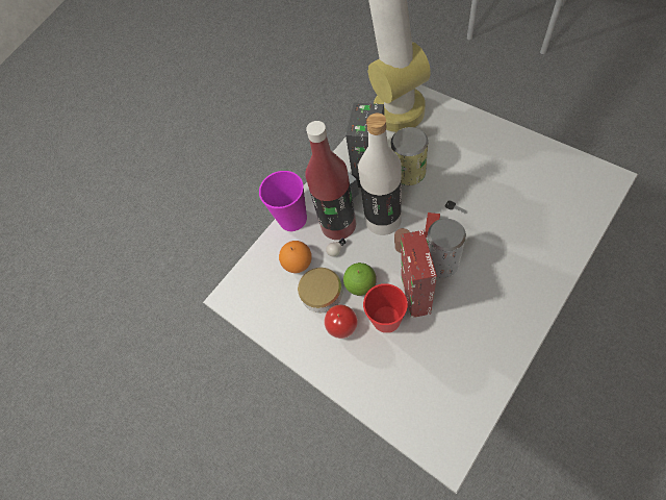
**Question:** Is the can at (x=411, y=153) further back in the scene than the spot at pixel (x=361, y=95)? Reply YES or NO.
**Answer:** NO

**Question:** quick check: the cup at (x=282, y=195) or the bottle at (x=380, y=180) closer to cam?
**Answer:** The bottle

**Question:** Let me check the distance from the bottle at (x=380, y=180) to the can at (x=411, y=153). Use metres.
**Answer:** 0.157 metres

**Question:** So which is further, the spot at pixel (x=354, y=181) or the spot at pixel (x=242, y=117)?
**Answer:** The spot at pixel (x=242, y=117)

**Question:** For this image, determine the depth of the spot at pixel (x=154, y=474). Use metres.
**Answer:** 1.712 metres

**Question:** Which is the far one, the spot at pixel (x=595, y=445) or the spot at pixel (x=410, y=144)?
**Answer:** The spot at pixel (x=595, y=445)

**Question:** Give me the depth of the spot at pixel (x=298, y=207). Use metres.
**Answer:** 0.935 metres

